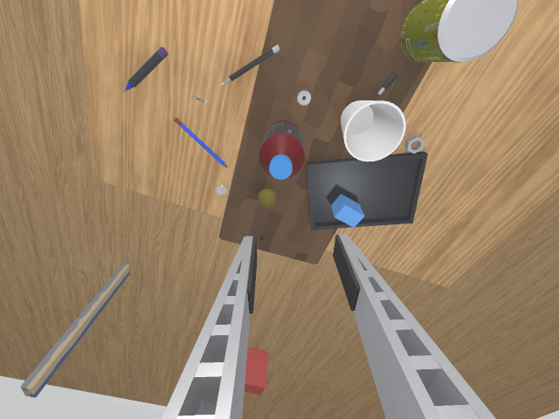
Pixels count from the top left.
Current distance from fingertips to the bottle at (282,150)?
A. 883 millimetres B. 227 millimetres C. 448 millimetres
B
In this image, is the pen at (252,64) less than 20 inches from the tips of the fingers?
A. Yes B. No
A
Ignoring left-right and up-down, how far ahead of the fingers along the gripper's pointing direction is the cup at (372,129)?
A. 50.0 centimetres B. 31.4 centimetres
B
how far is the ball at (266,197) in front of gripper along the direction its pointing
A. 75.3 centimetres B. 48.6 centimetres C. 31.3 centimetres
C
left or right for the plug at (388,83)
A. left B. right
B
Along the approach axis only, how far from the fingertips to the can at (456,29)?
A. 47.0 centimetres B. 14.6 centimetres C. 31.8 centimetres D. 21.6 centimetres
D
